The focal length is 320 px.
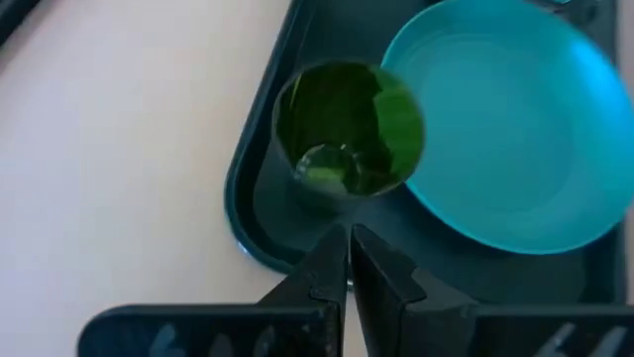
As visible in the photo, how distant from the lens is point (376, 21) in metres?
0.393

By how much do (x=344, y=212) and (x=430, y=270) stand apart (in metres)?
0.096

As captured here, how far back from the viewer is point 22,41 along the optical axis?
0.337 m

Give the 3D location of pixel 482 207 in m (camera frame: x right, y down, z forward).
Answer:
(0.160, 0.026, 0.314)

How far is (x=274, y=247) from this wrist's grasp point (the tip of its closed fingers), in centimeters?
19.6

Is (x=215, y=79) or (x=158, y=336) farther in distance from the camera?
(x=215, y=79)

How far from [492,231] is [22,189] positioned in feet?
1.449

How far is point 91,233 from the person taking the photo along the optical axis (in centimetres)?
29.1

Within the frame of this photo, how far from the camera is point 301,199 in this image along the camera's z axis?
29.6 centimetres

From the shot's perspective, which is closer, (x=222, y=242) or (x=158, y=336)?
(x=158, y=336)

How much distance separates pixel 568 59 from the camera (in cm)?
35.2

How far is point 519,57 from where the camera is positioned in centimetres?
36.8

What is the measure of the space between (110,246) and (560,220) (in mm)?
424

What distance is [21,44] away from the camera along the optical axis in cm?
33.6

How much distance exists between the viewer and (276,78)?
344 millimetres

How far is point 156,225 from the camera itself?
29.9 cm

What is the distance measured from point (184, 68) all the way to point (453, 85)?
29.8 cm

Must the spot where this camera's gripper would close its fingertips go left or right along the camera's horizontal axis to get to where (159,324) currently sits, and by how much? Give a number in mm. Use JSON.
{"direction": "left", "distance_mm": 28}

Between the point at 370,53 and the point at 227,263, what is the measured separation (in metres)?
0.278

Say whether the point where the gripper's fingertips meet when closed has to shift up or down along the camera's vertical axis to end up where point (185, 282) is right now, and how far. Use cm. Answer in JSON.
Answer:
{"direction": "down", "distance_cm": 7.1}

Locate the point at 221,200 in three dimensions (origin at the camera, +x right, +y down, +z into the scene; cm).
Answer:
(-9.6, 1.9, 31.3)

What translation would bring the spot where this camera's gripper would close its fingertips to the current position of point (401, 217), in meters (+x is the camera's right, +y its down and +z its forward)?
(0.069, 0.016, 0.202)

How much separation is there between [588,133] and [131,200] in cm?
47.3

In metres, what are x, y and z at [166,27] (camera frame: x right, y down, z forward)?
(-0.176, -0.177, 0.366)

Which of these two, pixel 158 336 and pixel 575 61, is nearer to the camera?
pixel 158 336
